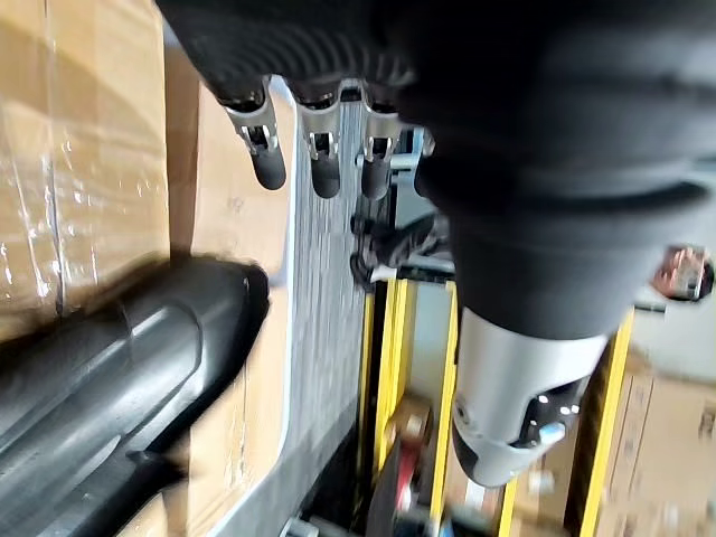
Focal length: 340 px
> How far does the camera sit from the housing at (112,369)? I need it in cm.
20.8
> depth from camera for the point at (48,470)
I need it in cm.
17.6
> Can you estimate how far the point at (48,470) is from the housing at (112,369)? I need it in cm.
5.7
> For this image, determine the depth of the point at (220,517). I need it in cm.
35.9
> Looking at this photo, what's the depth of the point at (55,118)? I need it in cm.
18.7
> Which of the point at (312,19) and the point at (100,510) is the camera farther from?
point at (100,510)
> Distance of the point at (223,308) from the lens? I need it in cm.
30.4
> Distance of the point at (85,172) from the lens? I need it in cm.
20.5
